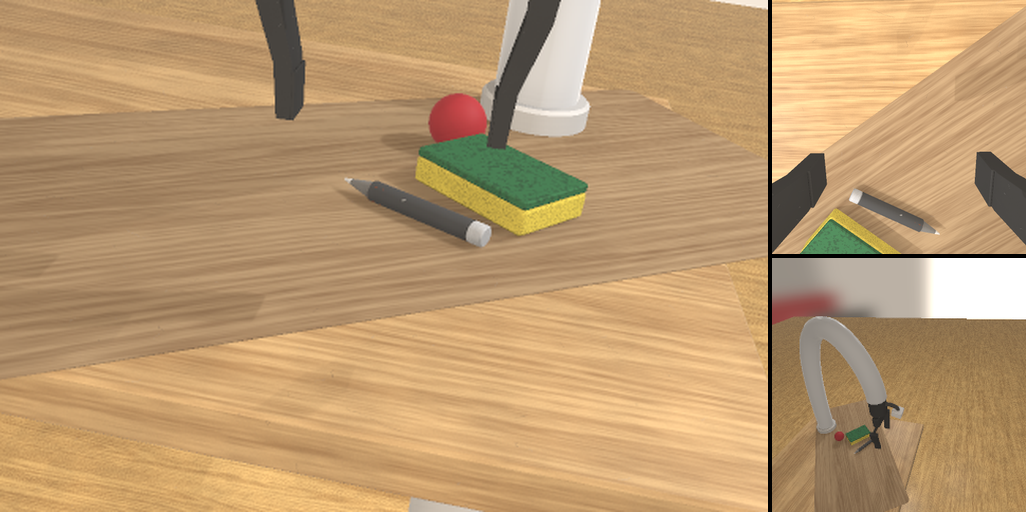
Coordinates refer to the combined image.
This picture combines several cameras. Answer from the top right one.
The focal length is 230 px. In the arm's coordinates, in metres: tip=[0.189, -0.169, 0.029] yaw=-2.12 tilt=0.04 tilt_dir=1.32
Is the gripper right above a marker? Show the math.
Marker: pixel (890, 212)
Spot straight below the gripper: (903, 124)
Gap right in the image ≈ -0.014 m
Gap up in the image ≈ -0.093 m
Image right, in the arm's axes = (cos(yaw), sin(yaw)) = (cos(-2.12), sin(-2.12)) = (-0.522, -0.853)
Image up, in the arm's axes = (-sin(yaw), cos(yaw)) = (0.853, -0.522)
Move = gap right · image right + gap up · image up = -0.014 · (-0.522, -0.853) + (-0.093) · (0.853, -0.522) = (-0.072, 0.060) m
Goal = tip + move = (0.189, -0.169) + (-0.072, 0.060) = (0.117, -0.109) m
Length of the move = √((-0.072)² + 0.060²) = 0.094 m
Lined up (within 0.02 m)? 0.094 ≥ 0.02, so no
